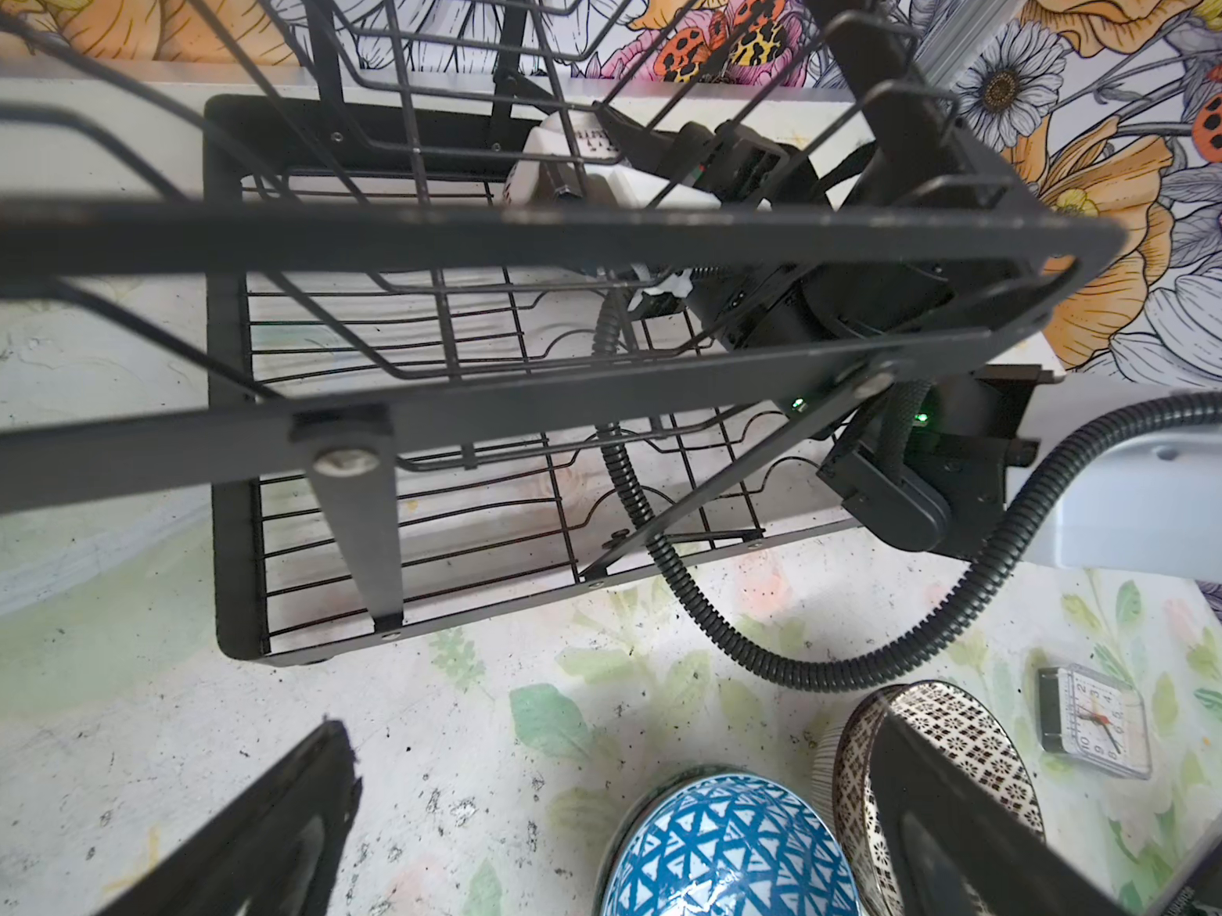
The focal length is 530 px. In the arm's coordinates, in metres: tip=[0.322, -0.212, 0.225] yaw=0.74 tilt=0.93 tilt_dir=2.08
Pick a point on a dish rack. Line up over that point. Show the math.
Dish rack: at (417, 396)
Where the gripper would land: (492, 729)
Error right in the image: about -0.037 m
Error up in the image: about 0.042 m
Image right, in the arm's axes = (cos(yaw), sin(yaw)) = (cos(0.74), sin(0.74)) = (0.738, 0.674)
Image up, in the arm's axes = (-sin(yaw), cos(yaw)) = (-0.674, 0.738)
Move = error right * image right + error up * image up = -0.037 * (0.738, 0.674) + 0.042 * (-0.674, 0.738) = (-0.056, 0.006) m
Target = tip + move = (0.322, -0.212) + (-0.056, 0.006) = (0.266, -0.206) m
Length of the move = sqrt((-0.056)^2 + 0.006^2) = 0.056 m
Lined up already (within 0.02 m)? 0.056 >= 0.02, so no
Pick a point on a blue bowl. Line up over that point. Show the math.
Blue bowl: at (730, 862)
Where the gripper would land: (492, 729)
Error right in the image: about 0.107 m
Error up in the image: about -0.052 m
Image right, in the arm's axes = (cos(yaw), sin(yaw)) = (cos(0.74), sin(0.74)) = (0.738, 0.674)
Image up, in the arm's axes = (-sin(yaw), cos(yaw)) = (-0.674, 0.738)
Move = error right * image right + error up * image up = 0.107 * (0.738, 0.674) + (-0.052) * (-0.674, 0.738) = (0.114, 0.034) m
Target = tip + move = (0.322, -0.212) + (0.114, 0.034) = (0.436, -0.178) m
Length of the move = sqrt(0.114^2 + 0.034^2) = 0.119 m
Lined up already (within 0.02 m)? 0.119 >= 0.02, so no
